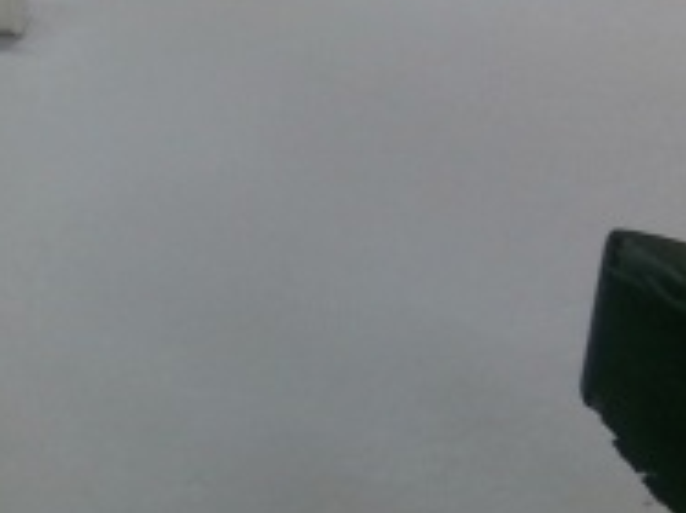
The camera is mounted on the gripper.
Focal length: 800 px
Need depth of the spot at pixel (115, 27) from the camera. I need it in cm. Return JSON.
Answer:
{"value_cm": 27.5}
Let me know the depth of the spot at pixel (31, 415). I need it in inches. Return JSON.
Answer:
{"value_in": 6.3}
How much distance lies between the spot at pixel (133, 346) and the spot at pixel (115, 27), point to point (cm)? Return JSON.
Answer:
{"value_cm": 14.7}
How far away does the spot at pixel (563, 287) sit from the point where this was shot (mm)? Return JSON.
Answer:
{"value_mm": 208}
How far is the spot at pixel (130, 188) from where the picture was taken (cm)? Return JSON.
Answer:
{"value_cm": 21.4}
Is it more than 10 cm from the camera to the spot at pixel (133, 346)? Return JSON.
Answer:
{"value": true}
